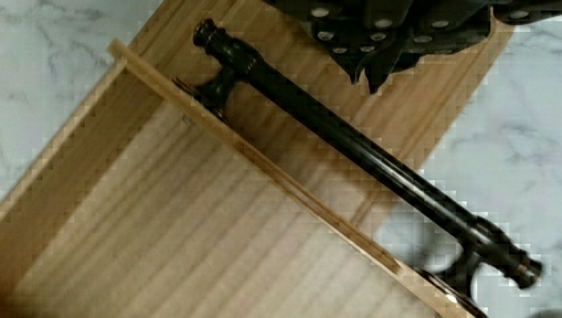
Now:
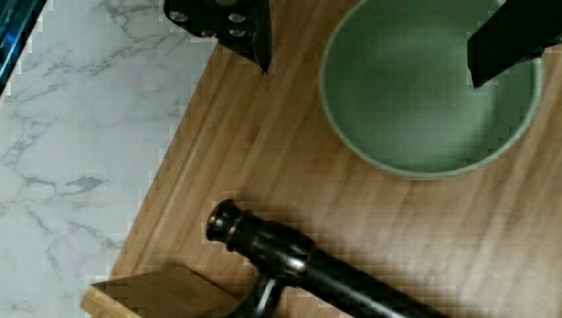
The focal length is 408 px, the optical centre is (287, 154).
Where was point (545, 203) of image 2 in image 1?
[410, 87]
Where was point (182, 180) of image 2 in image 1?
[172, 24]
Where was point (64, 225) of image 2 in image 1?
[66, 42]
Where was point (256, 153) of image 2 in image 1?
[231, 16]
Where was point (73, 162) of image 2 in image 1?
out of view
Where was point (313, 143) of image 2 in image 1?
[273, 19]
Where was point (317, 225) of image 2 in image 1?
hidden
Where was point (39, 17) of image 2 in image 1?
out of view
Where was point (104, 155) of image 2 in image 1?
out of view
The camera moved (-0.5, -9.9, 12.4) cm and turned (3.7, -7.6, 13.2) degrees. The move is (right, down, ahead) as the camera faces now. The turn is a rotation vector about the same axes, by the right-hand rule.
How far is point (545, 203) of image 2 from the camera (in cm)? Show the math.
In image 1: (410, 87)
Lens distortion: small
With the camera's turn undone = (410, 87) rotated by (-3.7, 7.6, -13.2) degrees = (453, 78)
Disparity in y = 78 - 203 = -125 px
Pixels from centre = 78 - 154 = -76 px
Depth = (focal length * move down - pixels from centre * move ahead) / disparity = (408 * (-9.9) - (-76) * 12.4) / (-125) = (-4039.2 - (-942.4)) / (-125) = -3096.8 / (-125) = 24.8 cm
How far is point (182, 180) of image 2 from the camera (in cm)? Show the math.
In image 1: (172, 24)
Lens distortion: small
With the camera's turn undone = (172, 24) rotated by (-3.7, 7.6, -13.2) degrees = (207, 78)
Disparity in y = 78 - 180 = -102 px
Pixels from centre = 78 - 154 = -76 px
Depth = (focal length * move down - pixels from centre * move ahead) / disparity = (408 * (-9.9) - (-76) * 12.4) / (-102) = (-4039.2 - (-942.4)) / (-102) = -3096.8 / (-102) = 30.4 cm
